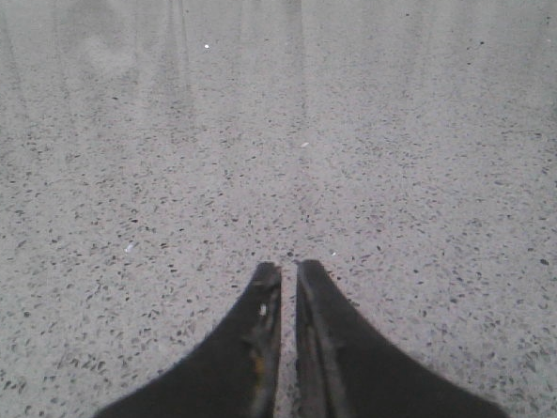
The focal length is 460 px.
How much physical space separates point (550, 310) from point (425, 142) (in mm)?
130

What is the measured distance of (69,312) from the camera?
174 millimetres

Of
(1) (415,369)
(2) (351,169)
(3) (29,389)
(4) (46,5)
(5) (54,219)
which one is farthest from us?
(4) (46,5)

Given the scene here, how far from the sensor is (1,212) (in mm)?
224

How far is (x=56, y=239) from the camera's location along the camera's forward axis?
8.14 inches

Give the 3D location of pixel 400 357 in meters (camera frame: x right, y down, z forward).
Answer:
(0.018, 0.022, 0.071)

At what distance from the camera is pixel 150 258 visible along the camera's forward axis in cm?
19.6

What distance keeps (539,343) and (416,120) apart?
0.173 meters

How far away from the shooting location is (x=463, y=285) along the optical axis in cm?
18.3

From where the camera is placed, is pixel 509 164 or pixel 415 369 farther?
pixel 509 164

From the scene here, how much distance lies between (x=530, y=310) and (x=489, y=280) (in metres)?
0.018

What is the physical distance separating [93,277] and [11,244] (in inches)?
1.82

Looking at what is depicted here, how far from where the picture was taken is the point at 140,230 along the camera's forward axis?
0.212 meters

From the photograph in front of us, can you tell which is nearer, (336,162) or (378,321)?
(378,321)

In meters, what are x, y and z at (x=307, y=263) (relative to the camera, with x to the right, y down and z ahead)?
(0.007, 0.013, 0.114)

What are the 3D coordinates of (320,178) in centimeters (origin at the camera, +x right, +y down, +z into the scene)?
(2.2, -1.6, 24.4)

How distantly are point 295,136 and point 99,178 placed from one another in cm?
11.5

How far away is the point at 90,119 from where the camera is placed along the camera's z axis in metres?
0.303

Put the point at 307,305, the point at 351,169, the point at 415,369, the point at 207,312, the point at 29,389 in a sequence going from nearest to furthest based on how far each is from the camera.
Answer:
the point at 415,369, the point at 307,305, the point at 29,389, the point at 207,312, the point at 351,169

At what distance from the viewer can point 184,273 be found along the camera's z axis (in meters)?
0.189

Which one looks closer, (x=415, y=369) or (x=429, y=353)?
(x=415, y=369)

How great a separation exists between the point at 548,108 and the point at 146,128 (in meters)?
0.270

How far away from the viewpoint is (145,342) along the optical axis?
163mm
